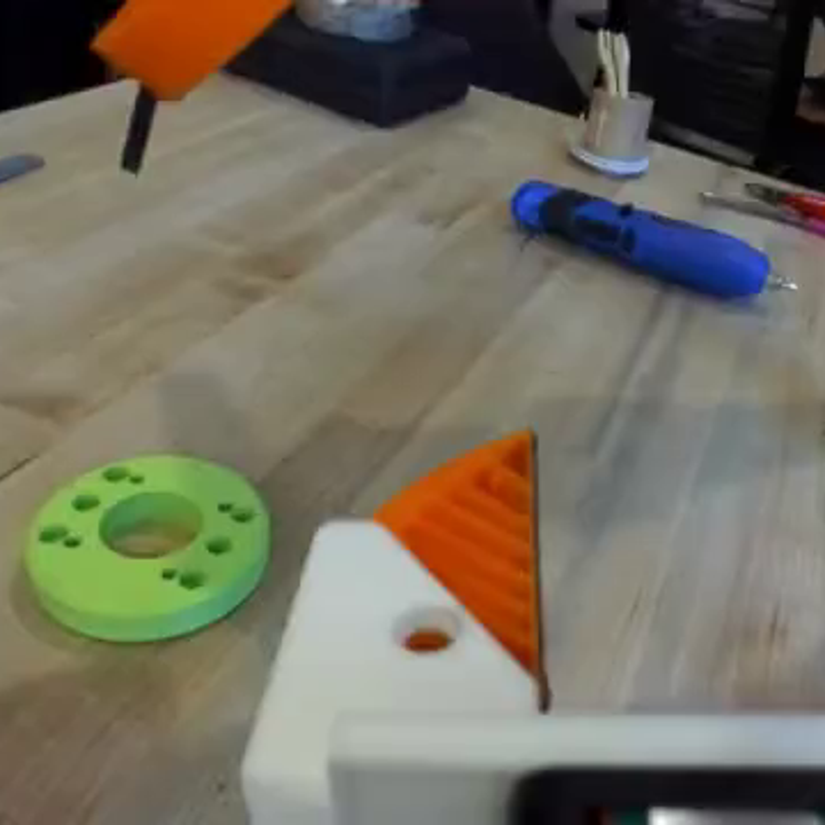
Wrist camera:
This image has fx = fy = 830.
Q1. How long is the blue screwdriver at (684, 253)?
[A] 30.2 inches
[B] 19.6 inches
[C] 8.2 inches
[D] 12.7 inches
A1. [C]

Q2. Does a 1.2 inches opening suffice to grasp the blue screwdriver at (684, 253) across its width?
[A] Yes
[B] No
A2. [B]

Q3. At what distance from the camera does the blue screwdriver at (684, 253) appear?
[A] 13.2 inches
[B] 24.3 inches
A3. [B]

